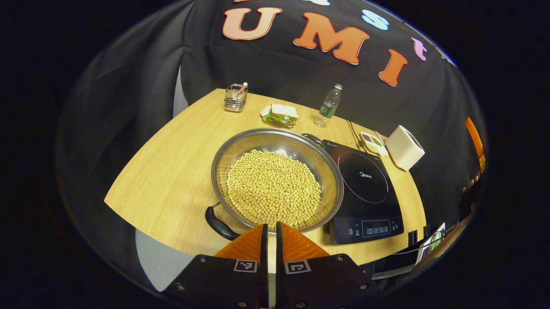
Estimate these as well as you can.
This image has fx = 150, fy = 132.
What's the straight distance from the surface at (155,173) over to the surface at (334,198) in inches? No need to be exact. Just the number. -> 16
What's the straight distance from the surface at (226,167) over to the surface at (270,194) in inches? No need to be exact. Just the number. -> 5
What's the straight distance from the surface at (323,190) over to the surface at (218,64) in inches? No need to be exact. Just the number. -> 37
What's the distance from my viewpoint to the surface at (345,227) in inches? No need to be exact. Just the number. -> 9
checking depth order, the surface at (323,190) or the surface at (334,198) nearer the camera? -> surface at (334,198)
